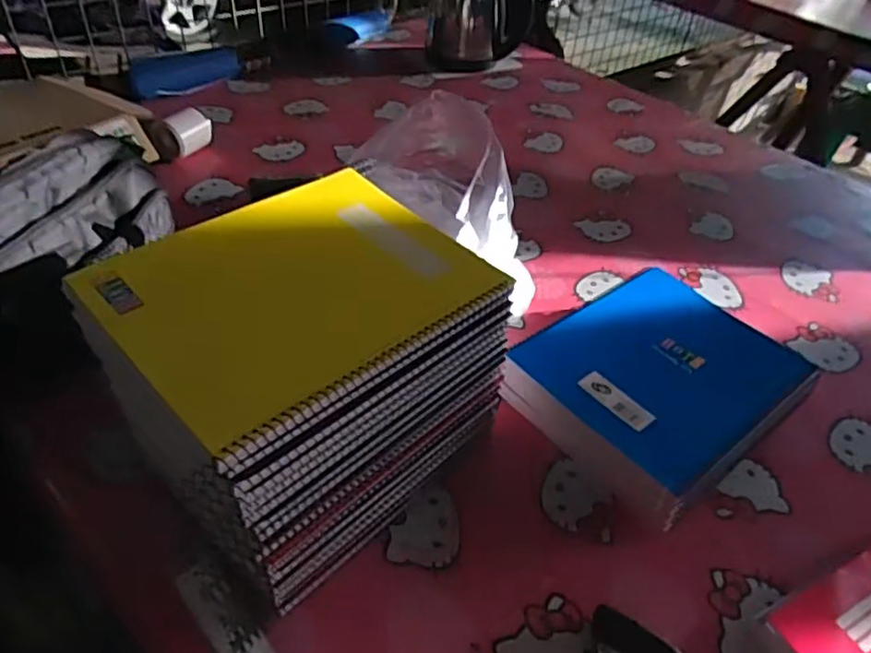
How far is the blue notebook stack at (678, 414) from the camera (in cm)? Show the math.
Endpoints: (565, 315), (734, 465)
Actual size ≈ 22.8 cm
Apparent size = sqrt((734 - 565)^2 + (465 - 315)^2) = 226 px
Focal length ≈ 640 px
Distance = focal length * actual size / apparent size = 640 * 22.8 / 226 = 64.6 cm
